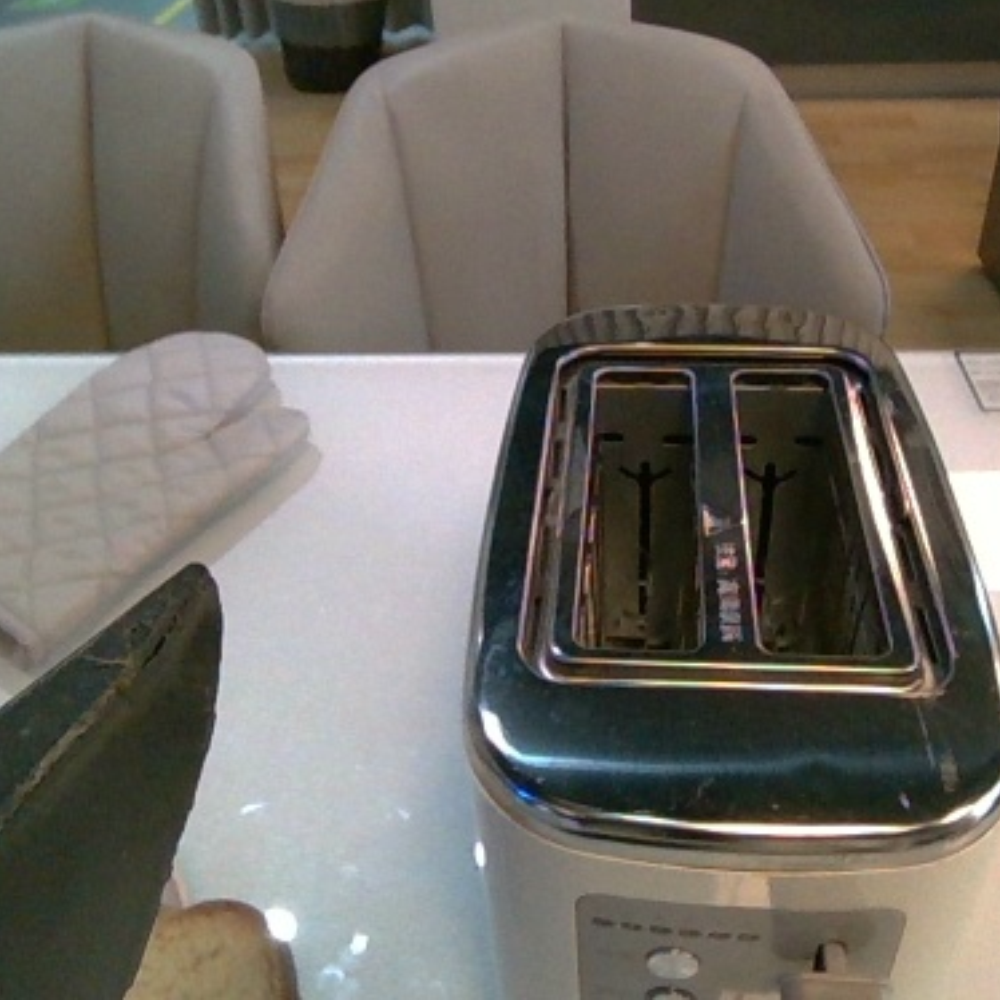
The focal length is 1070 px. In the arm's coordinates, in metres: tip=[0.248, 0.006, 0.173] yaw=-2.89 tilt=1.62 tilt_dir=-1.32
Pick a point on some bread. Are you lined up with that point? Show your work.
Bread: at (212, 950)
Spot straight below the gripper: below the picture
Offset right in the picture ~ -0.140 m
Offset up in the picture ~ 0.154 m
Picture right, in the arm's axes = (cos(yaw), sin(yaw)) = (cos(-2.89), sin(-2.89)) = (-0.969, -0.249)
Picture up, in the arm's axes = (-sin(yaw), cos(yaw)) = (0.249, -0.969)
Move = offset right * picture right + offset up * picture up = -0.140 * (-0.969, -0.249) + 0.154 * (0.249, -0.969) = (0.174, -0.114) m
New position = tip + move = (0.248, 0.006) + (0.174, -0.114) = (0.422, -0.108) m
Length of the move = sqrt(0.174**2 + (-0.114)**2) = 0.208 m
Lined up (within 0.02 m)? 0.208 >= 0.02, so no
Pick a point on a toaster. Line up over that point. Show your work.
Toaster: at (744, 600)
Spot straight below the gripper: below the picture
Offset right in the picture ~ 0.039 m
Offset up in the picture ~ 0.173 m
Picture right, in the arm's axes = (cos(yaw), sin(yaw)) = (cos(-2.89), sin(-2.89)) = (-0.969, -0.249)
Picture up, in the arm's axes = (-sin(yaw), cos(yaw)) = (0.249, -0.969)
Move = offset right * picture right + offset up * picture up = 0.039 * (-0.969, -0.249) + 0.173 * (0.249, -0.969) = (0.005, -0.177) m
New position = tip + move = (0.248, 0.006) + (0.005, -0.177) = (0.253, -0.171) m
Length of the move = sqrt(0.005**2 + (-0.177)**2) = 0.177 m
Lined up before moving (within 0.02 m)? 0.177 >= 0.02, so no
